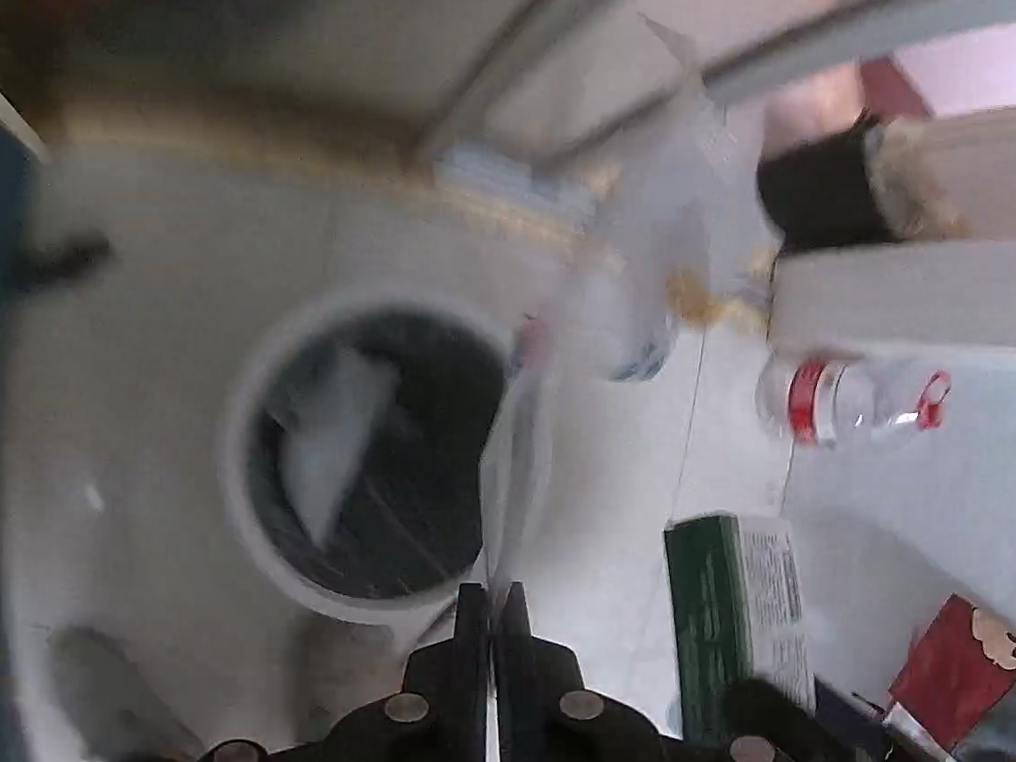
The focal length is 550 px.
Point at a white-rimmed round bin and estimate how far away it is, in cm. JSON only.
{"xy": [402, 542], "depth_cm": 48.2}
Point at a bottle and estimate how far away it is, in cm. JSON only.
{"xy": [829, 401], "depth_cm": 74.6}
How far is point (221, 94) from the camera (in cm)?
45.6
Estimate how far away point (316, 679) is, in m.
0.606
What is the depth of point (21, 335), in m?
0.458
